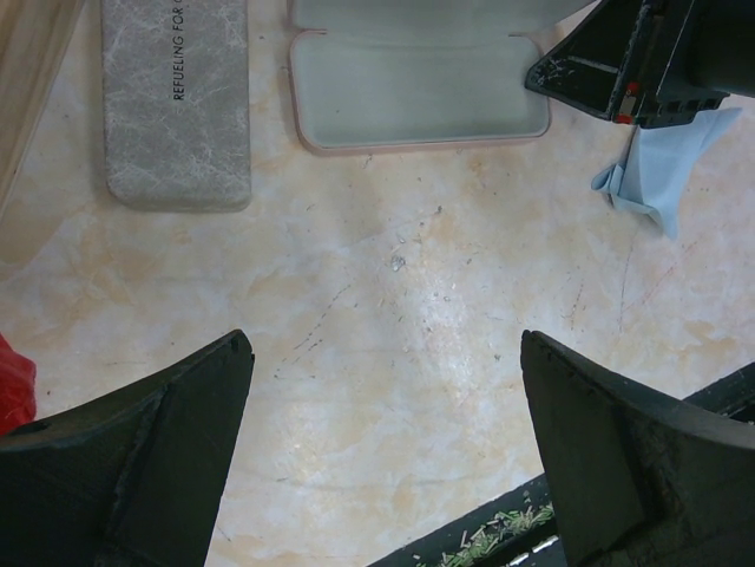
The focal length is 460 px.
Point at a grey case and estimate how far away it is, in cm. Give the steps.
Pixel: (174, 53)
Edge pixels: (104, 107), (248, 103)
Apparent size = √((248 - 104)² + (107 - 103)²) = 144 px
Physical size ≈ 6.5 cm
Distance from the camera = focal length · physical size / apparent size = 460 · 6.5 / 144 = 20.8 cm
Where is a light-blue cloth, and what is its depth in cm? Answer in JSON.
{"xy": [649, 183], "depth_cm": 32.2}
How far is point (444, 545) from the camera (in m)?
0.303
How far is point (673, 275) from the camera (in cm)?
33.8
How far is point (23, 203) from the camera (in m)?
0.231
